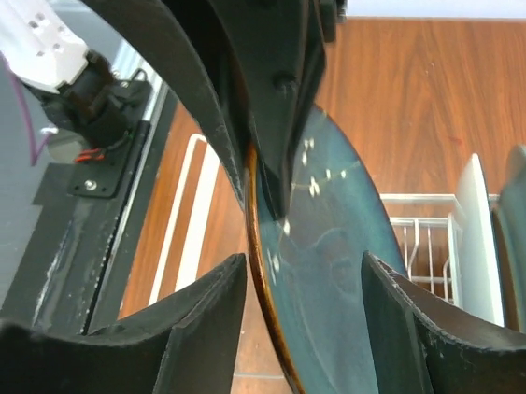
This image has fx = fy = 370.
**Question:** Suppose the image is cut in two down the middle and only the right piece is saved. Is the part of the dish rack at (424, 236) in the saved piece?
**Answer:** Yes.

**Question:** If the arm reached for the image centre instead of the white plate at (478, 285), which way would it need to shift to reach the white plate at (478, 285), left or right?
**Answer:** Right.

